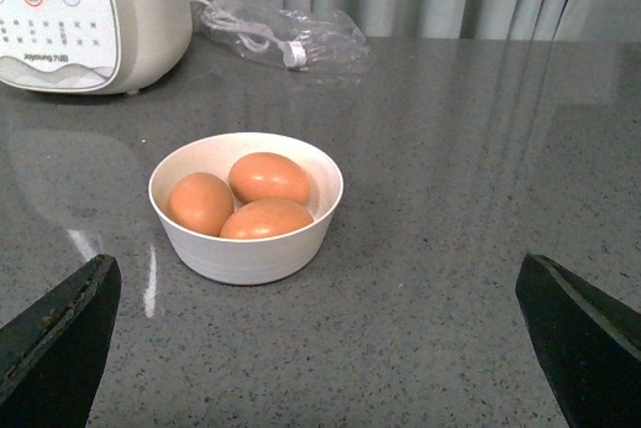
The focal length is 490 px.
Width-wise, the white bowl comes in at 10.9 cm.
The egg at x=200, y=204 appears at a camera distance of 29.4 cm.
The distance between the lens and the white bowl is 26.9 cm.
